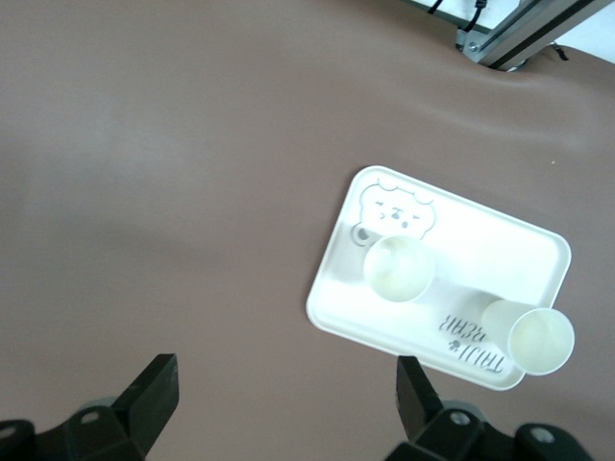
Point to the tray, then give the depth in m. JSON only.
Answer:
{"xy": [479, 250], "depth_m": 0.490}

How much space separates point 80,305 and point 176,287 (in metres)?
0.13

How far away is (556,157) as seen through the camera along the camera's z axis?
0.49 metres

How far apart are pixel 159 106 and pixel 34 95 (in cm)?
15.4

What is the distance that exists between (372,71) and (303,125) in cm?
11.1

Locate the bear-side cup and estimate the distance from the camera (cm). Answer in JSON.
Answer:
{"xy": [396, 268], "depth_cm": 48.5}

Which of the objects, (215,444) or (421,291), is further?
(215,444)

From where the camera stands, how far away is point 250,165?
18.63 inches

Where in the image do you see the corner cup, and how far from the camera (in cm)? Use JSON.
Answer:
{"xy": [537, 339], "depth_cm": 45.5}

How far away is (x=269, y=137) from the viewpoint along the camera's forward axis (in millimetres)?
472

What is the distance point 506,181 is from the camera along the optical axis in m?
0.49

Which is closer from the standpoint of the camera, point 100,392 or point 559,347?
point 559,347

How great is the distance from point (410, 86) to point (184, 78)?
285 mm

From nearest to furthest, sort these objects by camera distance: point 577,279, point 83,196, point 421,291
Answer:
point 421,291 → point 83,196 → point 577,279

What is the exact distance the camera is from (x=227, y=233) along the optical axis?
0.48 m

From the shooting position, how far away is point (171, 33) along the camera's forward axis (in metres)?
0.46

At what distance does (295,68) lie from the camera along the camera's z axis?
46.8cm

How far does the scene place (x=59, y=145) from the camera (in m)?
0.46

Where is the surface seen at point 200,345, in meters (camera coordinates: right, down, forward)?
(-0.144, 0.144, 0.485)

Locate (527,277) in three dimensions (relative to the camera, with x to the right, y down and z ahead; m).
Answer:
(0.290, 0.057, 0.495)
